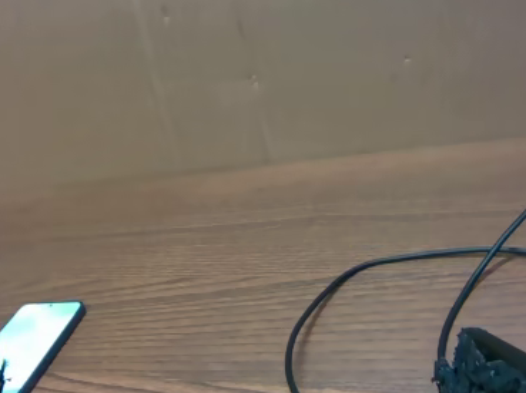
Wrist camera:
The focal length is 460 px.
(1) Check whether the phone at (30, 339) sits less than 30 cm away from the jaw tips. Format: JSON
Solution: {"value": false}
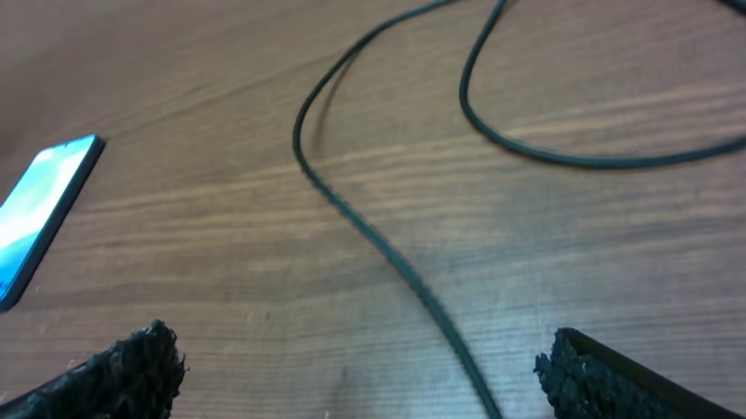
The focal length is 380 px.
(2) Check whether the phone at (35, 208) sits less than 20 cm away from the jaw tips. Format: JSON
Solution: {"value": false}
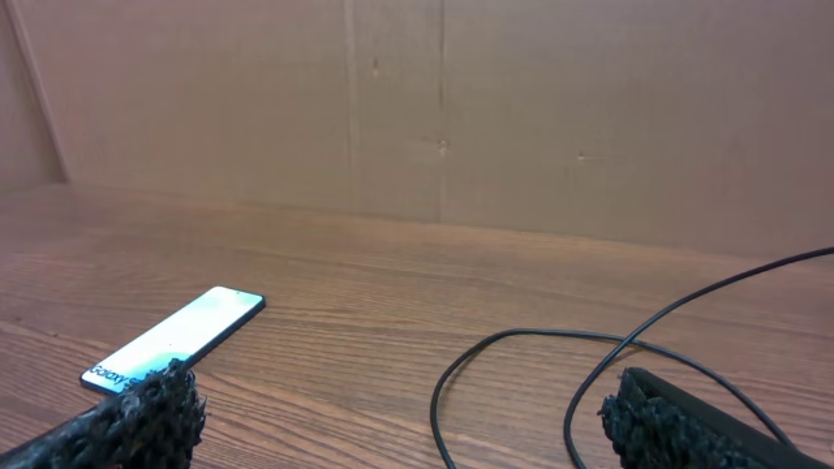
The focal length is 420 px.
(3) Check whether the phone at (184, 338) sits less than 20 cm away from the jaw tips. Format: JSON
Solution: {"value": false}
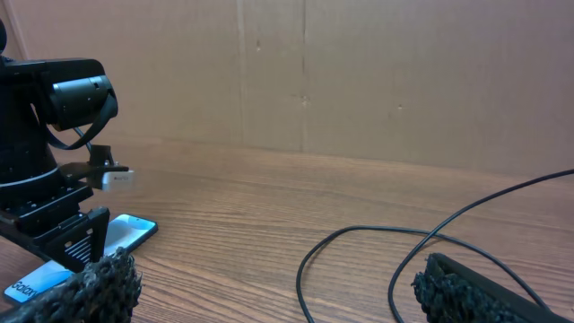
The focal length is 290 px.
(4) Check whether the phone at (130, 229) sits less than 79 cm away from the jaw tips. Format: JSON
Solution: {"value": true}
